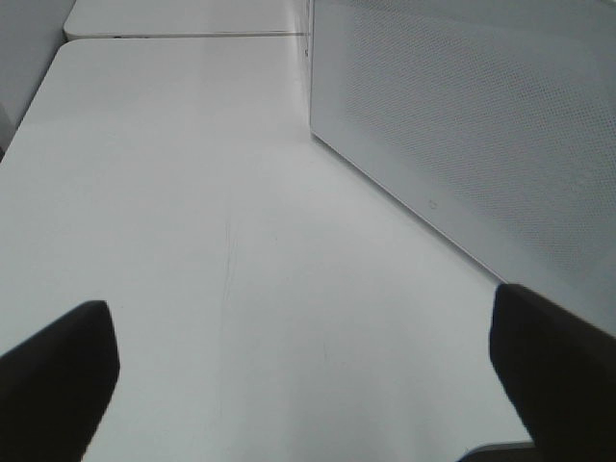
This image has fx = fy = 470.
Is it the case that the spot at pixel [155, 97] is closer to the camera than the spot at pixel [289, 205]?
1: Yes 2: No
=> 2: No
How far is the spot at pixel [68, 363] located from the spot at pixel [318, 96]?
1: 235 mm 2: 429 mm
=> 2: 429 mm
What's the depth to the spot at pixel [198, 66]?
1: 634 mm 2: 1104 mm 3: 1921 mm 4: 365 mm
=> 1: 634 mm
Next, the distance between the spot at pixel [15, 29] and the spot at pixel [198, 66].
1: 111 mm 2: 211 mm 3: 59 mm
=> 2: 211 mm
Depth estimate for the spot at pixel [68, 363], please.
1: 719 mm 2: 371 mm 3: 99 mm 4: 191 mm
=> 3: 99 mm
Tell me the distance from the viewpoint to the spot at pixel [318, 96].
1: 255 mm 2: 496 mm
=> 2: 496 mm
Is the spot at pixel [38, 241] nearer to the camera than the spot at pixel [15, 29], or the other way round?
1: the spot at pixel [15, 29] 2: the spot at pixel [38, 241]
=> 2: the spot at pixel [38, 241]
